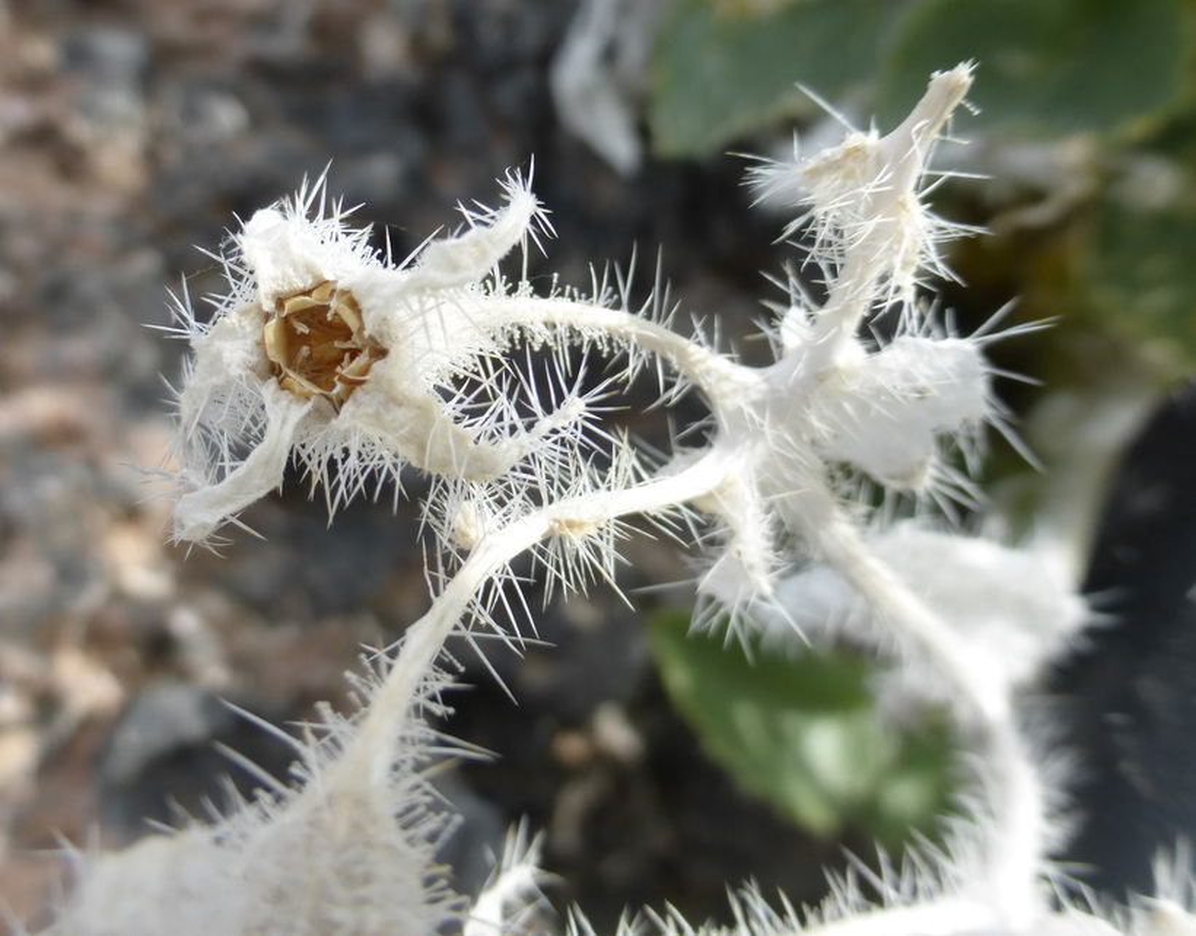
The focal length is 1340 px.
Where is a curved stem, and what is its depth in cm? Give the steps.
Pixel: (482, 572)
Edge pixels: (336, 767), (709, 455)
Apparent size = √((709 − 336)² + (767 − 455)²) = 486 px
True size ≈ 2.8 cm
Distance from the camera = focal length × true size ÷ apparent size = 1340 × 2.8 ÷ 486 = 7.7 cm
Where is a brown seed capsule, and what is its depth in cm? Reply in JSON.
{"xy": [320, 343], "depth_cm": 7.7}
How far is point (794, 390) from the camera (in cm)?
9.2
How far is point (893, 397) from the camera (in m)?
0.094
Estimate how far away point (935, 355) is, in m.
0.091
